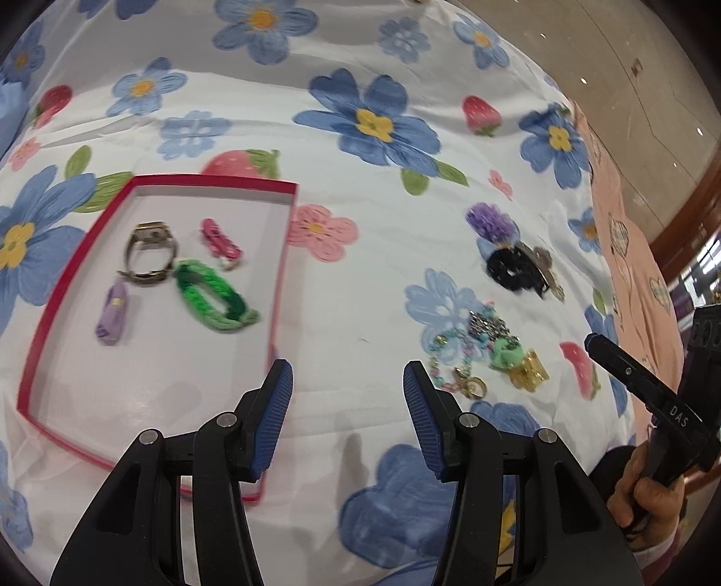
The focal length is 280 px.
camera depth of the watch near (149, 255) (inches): 8.4
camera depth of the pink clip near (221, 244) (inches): 9.1
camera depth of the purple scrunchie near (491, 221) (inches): 14.7
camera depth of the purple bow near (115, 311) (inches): 6.7
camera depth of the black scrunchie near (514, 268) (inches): 13.2
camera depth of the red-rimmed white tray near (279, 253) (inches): 9.9
